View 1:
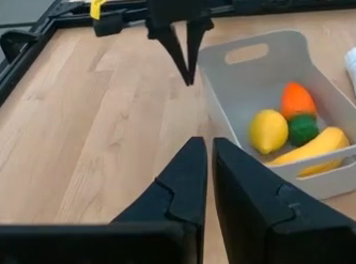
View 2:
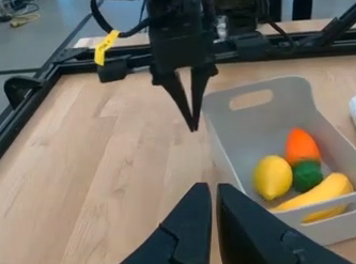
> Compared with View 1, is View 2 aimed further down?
No
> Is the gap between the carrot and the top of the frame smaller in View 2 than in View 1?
No
